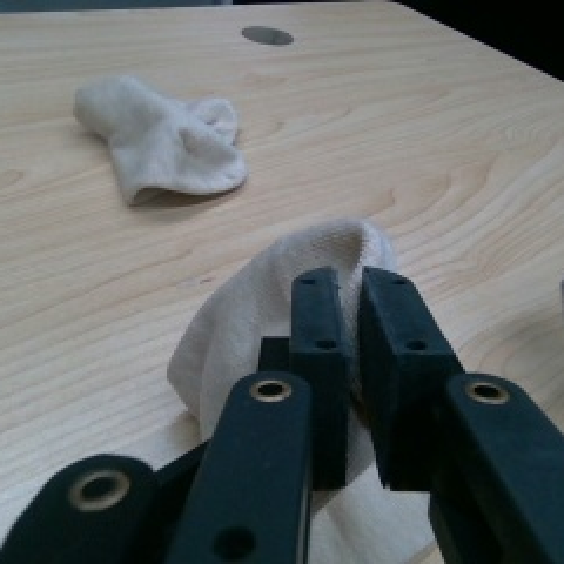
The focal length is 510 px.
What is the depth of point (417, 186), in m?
0.318
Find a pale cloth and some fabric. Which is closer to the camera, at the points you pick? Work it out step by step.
Pale cloth: at (370, 525), depth: about 16.1 cm
Fabric: at (168, 135), depth: about 25.2 cm
Depths: 16.1 < 25.2
Answer: pale cloth
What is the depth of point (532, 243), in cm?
29.3
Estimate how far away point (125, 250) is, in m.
0.236
